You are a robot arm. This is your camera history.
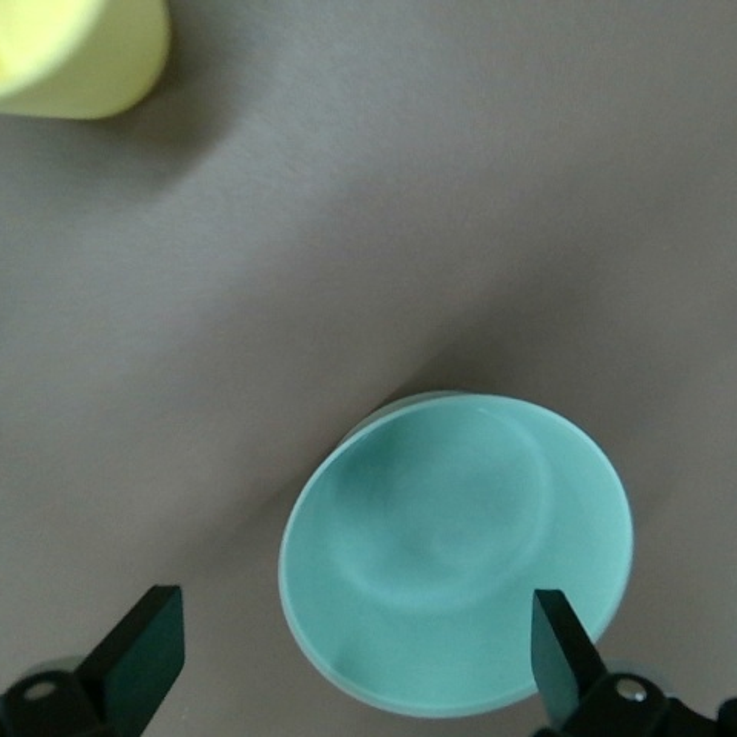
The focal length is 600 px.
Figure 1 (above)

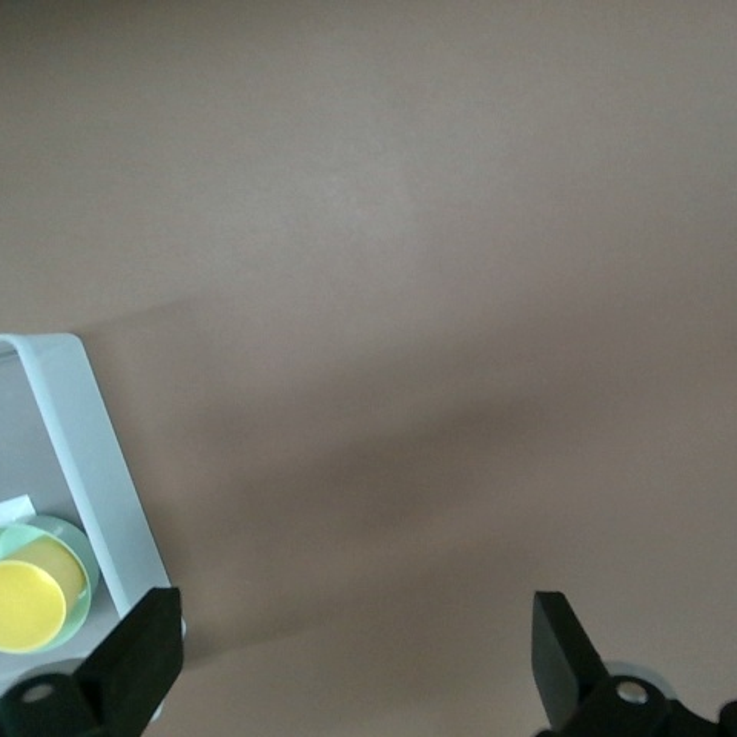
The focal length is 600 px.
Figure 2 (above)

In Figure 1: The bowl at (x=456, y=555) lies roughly 8.7 cm from the fingertips.
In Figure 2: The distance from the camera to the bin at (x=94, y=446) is 47.3 cm.
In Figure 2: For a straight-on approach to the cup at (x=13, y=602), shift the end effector 29.2 cm left and 14.2 cm down.
